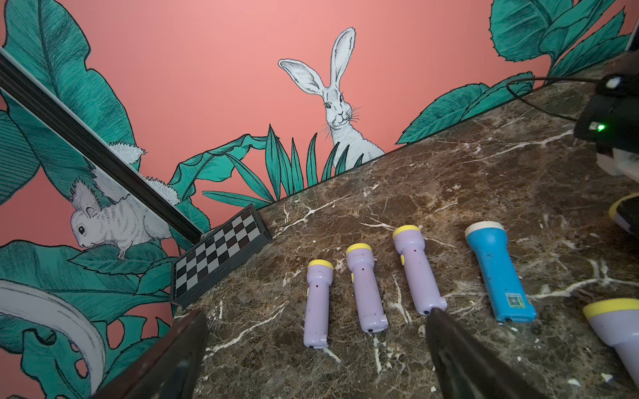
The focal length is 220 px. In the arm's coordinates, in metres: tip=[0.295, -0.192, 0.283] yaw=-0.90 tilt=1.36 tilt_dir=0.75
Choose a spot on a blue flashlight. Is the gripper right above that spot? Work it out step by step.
Blue flashlight: at (498, 273)
Where the gripper would land: below the image
Error right in the image ~ 0.164 m
Error up in the image ~ 0.118 m
Image right, in the arm's axes = (cos(yaw), sin(yaw)) = (cos(-0.90), sin(-0.90)) = (0.622, -0.783)
Image up, in the arm's axes = (-sin(yaw), cos(yaw)) = (0.783, 0.622)
Move = error right * image right + error up * image up = 0.164 * (0.622, -0.783) + 0.118 * (0.783, 0.622) = (0.194, -0.055) m
Goal = tip + move = (0.295, -0.192) + (0.194, -0.055) = (0.489, -0.247) m
Length of the move = sqrt(0.194**2 + (-0.055)**2) = 0.202 m
Lined up (within 0.02 m)? 0.202 >= 0.02, so no
